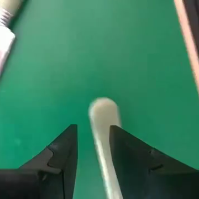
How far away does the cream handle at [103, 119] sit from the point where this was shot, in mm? approximately 129 millimeters
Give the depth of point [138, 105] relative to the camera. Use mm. approximately 137 millimeters
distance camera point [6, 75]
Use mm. approximately 120 millimeters
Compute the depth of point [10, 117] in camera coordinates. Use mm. approximately 121 millimeters
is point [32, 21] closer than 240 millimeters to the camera yes
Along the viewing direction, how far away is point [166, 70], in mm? approximately 140 millimeters
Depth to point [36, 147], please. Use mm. approximately 125 millimeters
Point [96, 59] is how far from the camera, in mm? approximately 131 millimeters
